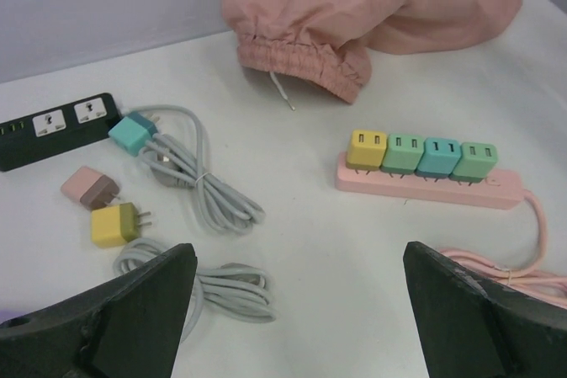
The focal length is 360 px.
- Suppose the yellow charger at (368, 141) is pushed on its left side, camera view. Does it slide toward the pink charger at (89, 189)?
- No
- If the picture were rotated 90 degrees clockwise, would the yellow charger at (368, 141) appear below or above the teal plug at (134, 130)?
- Below
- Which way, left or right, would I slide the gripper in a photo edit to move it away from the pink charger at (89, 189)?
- Right
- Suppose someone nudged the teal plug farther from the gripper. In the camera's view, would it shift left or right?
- Left
